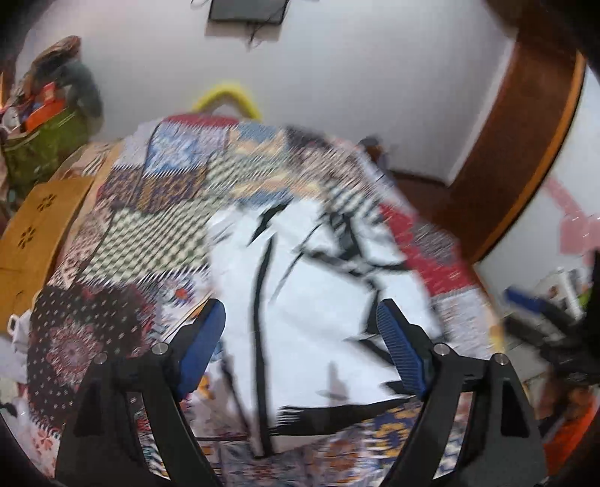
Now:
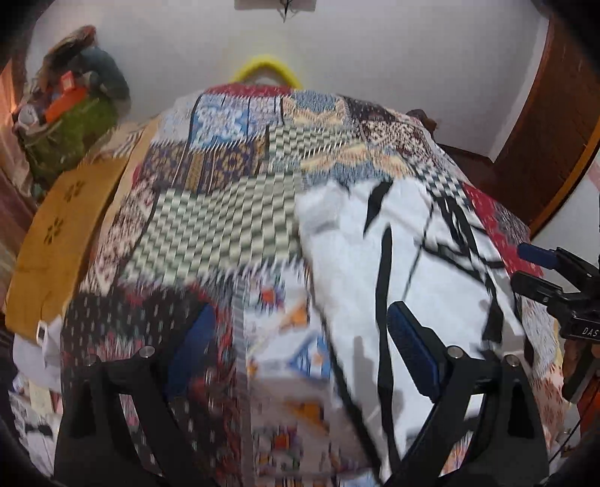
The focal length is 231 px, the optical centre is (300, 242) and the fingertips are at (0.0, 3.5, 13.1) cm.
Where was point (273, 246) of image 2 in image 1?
[193, 255]
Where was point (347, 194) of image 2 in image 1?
[242, 213]
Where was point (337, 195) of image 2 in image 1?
[234, 215]
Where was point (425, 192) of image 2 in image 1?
[314, 211]
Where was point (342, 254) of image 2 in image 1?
[231, 259]
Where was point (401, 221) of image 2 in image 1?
[285, 233]
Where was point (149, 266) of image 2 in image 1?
[102, 270]
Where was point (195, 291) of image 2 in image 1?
[132, 288]
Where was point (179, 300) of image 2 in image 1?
[120, 295]
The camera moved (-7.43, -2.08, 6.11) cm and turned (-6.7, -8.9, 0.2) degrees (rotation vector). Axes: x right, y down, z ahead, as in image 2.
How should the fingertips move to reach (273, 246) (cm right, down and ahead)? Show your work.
Same point in image 1: (193, 255)
Lens distortion: too large to triangulate
Depth by eye ≈ 25.8 cm
Right of the camera = (x − centre x) × depth ÷ focal length = (273 − 300) × 25.8 ÷ 231 = -3.0 cm
Down from the camera = (y − centre y) × depth ÷ focal length = (246 − 242) × 25.8 ÷ 231 = 0.4 cm
Offset = (right, down, depth) − fingertips = (-3.0, 0.4, 25.8) − (0.0, 3.5, 13.1) = (-3.0, -3.1, 12.7) cm
Would the fingertips close on that exact spot? no
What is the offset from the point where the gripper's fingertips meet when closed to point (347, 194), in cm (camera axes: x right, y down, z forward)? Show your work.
Same point in image 1: (242, 213)
Lens distortion: small
Without the rotation = (242, 213) rotated by (6.7, 8.9, -0.2) degrees = (278, 186)
Disparity in x = 278 − 347 = -69 px
Pixels from centre = 278 − 300 = -22 px
Depth = (focal length × move right − pixels from centre × move ahead) ÷ disparity = (231 × (-7.43) − (-22) × 6.11) ÷ (-69) = (-1716.33 − (-134.42)) ÷ (-69) = -1581.91 ÷ (-69) = 22.9 cm
Right of the camera ≈ 4.9 cm
Down from the camera ≈ -5.0 cm
Offset = (right, down, depth) − fingertips = (4.9, -5.0, 22.9) − (0.0, 3.5, 13.1) = (4.9, -8.5, 9.8) cm
Would the fingertips close on that exact spot? no
